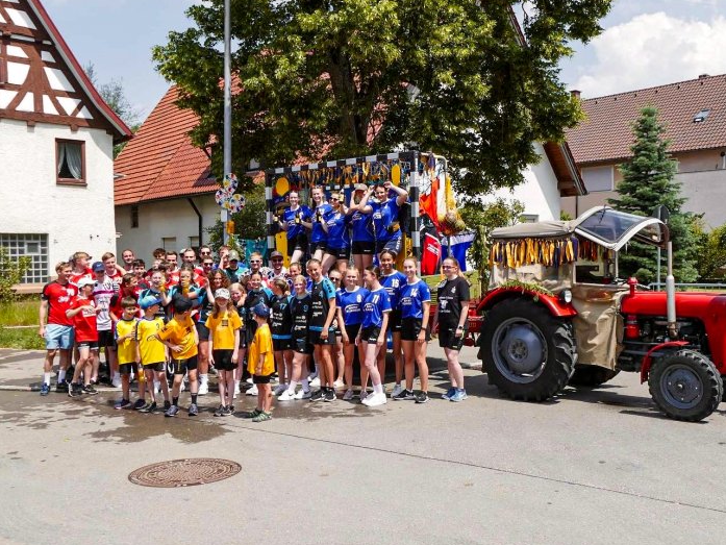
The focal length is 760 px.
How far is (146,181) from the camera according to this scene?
2843 centimetres

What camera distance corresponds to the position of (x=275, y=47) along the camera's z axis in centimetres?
1549

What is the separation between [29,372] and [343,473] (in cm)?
775

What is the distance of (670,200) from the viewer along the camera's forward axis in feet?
84.5

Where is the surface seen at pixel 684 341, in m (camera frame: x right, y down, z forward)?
(3.56, 0.76, 8.38)

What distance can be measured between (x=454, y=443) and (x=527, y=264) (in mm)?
3056

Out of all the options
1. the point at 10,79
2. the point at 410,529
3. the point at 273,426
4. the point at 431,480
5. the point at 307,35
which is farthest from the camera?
the point at 10,79

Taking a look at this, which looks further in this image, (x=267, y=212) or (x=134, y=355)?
(x=267, y=212)

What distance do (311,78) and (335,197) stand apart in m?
4.65

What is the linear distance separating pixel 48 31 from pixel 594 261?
19075 mm

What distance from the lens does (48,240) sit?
74.2ft

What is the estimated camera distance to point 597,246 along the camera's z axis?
9436mm

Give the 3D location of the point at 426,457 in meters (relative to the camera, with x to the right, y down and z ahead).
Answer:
(0.56, 1.65, 6.75)

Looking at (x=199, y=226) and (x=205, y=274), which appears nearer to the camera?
(x=205, y=274)

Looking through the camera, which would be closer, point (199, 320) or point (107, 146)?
point (199, 320)

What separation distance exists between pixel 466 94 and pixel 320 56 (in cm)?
313

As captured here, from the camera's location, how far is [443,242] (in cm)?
1204

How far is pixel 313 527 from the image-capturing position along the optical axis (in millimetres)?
5036

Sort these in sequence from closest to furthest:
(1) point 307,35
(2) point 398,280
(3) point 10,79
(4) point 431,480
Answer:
(4) point 431,480 < (2) point 398,280 < (1) point 307,35 < (3) point 10,79

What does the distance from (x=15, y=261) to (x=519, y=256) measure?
56.7 ft

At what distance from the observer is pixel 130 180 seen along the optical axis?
2932 centimetres

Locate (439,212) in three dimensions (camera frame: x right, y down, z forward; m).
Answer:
(1.20, -0.95, 12.04)

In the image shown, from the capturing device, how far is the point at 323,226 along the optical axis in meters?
11.8
